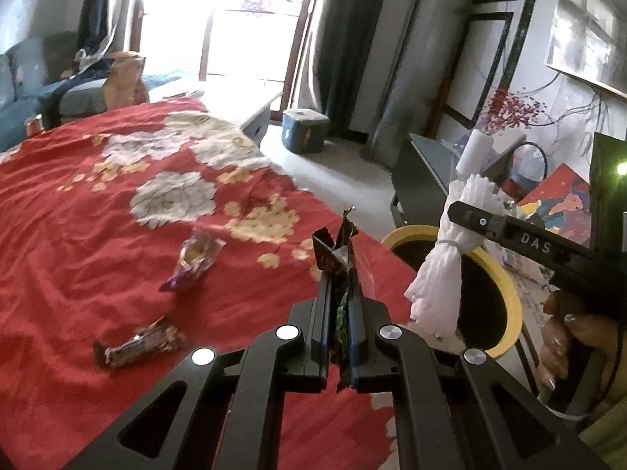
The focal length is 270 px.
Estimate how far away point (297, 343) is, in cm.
7.0
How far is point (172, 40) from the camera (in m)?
1.716
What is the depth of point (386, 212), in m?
1.450
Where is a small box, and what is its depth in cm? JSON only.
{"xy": [305, 127], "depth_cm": 168.6}
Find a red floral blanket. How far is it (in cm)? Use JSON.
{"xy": [173, 176], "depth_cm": 30.7}
